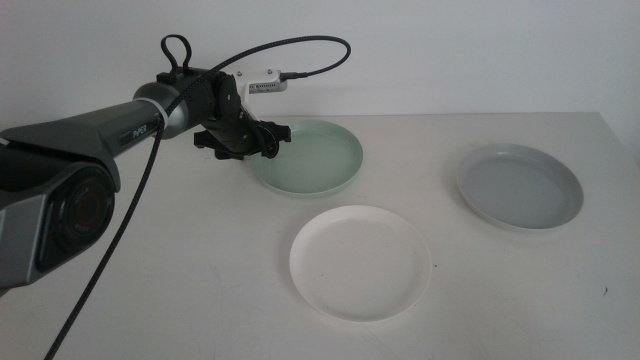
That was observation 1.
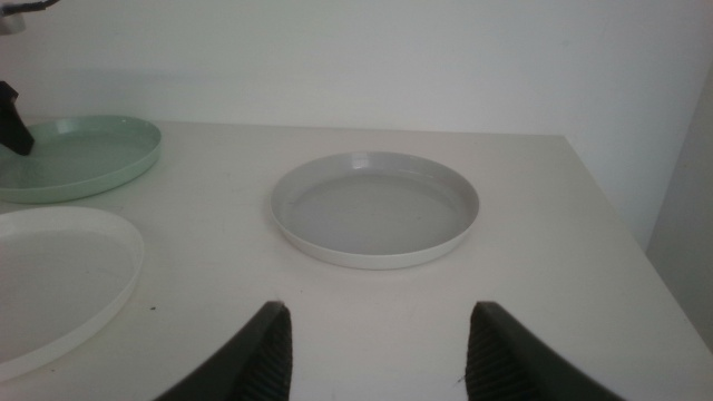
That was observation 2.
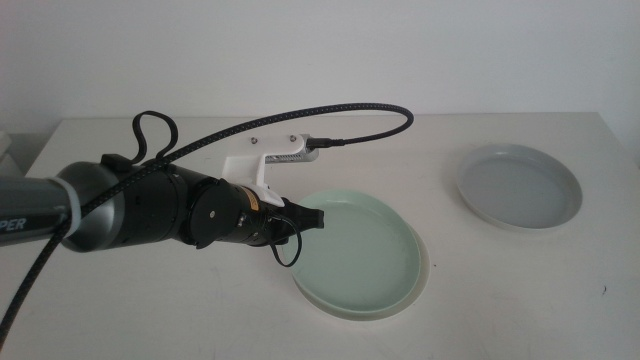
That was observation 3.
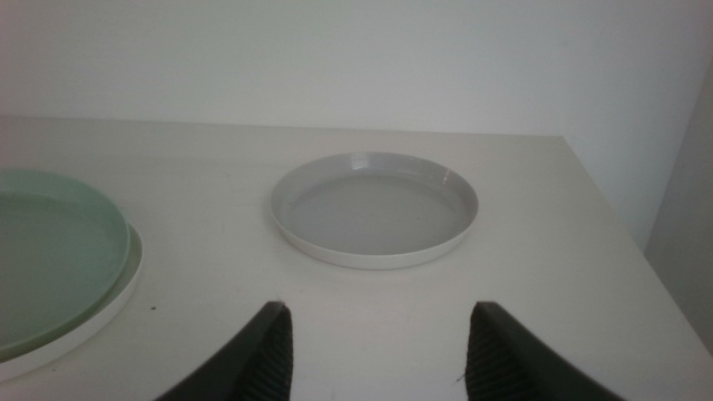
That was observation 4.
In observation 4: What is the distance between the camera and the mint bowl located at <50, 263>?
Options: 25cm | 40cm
40cm
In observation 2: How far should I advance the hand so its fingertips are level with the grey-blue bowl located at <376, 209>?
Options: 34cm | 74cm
34cm
